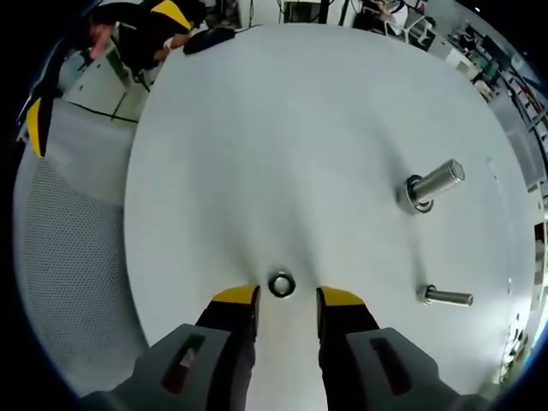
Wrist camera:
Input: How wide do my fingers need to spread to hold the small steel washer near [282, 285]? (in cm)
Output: 1.9 cm
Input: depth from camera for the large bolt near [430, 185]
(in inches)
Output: 4.1 in
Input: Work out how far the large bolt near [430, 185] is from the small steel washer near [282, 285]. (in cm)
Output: 13.7 cm
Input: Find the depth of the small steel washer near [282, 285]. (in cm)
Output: 12.4 cm
